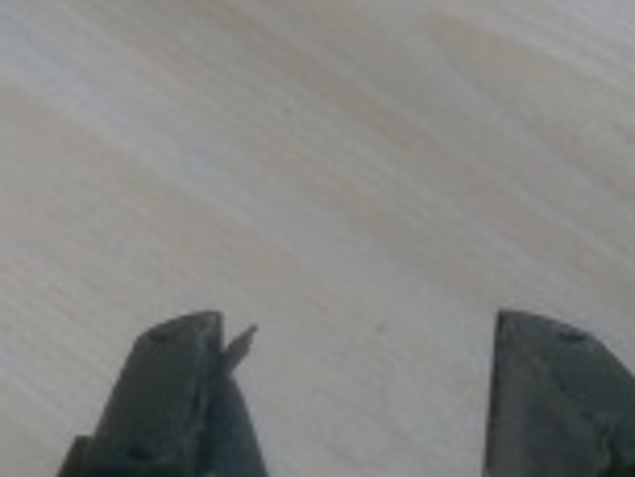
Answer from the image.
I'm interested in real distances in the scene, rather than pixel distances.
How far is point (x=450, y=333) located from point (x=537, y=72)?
6.2 cm
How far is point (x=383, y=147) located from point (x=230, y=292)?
4.4 cm
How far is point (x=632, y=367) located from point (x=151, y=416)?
10.8 cm
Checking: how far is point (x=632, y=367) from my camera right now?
16.1 cm
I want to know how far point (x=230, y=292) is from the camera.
17.0 cm
